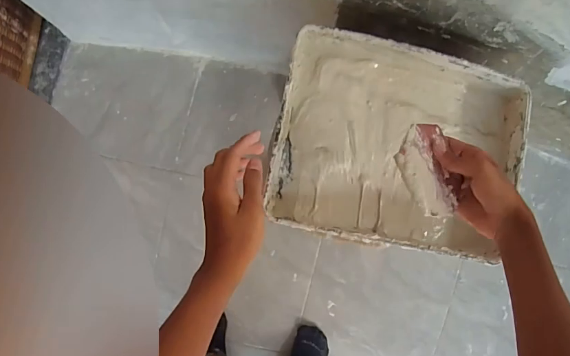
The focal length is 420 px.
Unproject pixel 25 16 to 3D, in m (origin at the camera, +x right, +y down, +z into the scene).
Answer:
(-0.703, -0.465, 0.939)

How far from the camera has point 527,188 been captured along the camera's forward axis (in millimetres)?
1099

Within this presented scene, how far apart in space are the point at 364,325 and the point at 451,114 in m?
0.662

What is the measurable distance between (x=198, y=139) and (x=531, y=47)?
0.789m

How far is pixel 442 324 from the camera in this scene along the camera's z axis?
3.515 ft

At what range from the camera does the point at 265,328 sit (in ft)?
3.505

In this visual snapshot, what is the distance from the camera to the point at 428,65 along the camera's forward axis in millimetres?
604

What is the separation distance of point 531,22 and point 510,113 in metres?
0.175

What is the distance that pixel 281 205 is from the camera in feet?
1.873

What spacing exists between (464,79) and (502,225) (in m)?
0.285

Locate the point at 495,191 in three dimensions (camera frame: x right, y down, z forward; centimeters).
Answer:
(21.6, 1.0, 39.6)

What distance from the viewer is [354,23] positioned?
66.4 cm

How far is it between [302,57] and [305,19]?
161 millimetres

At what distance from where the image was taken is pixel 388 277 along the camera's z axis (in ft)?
3.468

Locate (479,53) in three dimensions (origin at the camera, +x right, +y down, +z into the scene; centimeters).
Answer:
(32.1, -21.3, 62.7)

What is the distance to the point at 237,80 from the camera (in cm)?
106.9

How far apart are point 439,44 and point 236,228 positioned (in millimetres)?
471

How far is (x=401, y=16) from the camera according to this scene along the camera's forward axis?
0.590 meters
